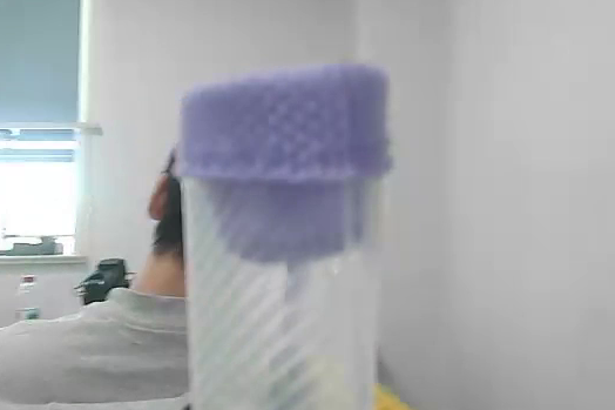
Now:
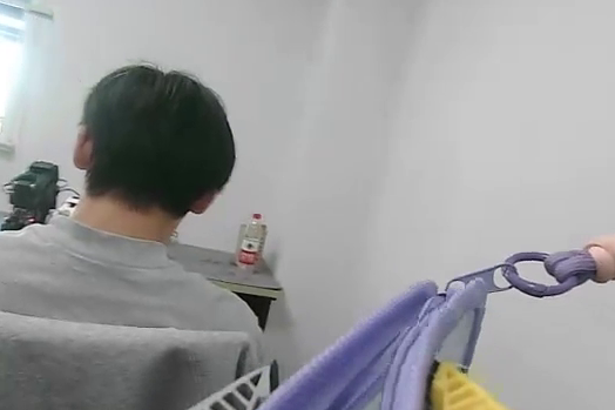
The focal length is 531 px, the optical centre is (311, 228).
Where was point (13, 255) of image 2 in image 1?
[71, 340]
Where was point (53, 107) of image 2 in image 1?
[116, 212]
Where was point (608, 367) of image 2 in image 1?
out of view
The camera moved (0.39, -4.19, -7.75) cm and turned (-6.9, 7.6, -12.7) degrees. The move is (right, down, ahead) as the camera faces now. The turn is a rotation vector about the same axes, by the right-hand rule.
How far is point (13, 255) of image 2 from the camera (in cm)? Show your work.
Match in image 1: (71, 340)
Lens distortion: small
Corrected for the turn = (71, 340) rotated by (6.9, -7.6, 12.7) degrees = (-29, 214)
Disparity in x = -29 − 13 = -42 px
Pixels from centre = -29 − 311 = -340 px
Depth = (focal length × move right − pixels from centre × move ahead) ÷ disparity = (531 × 0.39 − (-340) × (-7.75)) ÷ (-42) = (207.09 − 2635) ÷ (-42) = -2427.91 ÷ (-42) = 57.8 cm
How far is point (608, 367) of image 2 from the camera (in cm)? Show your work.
Match in image 1: out of view, so can't triangulate
Depth ≈ 84.9 cm
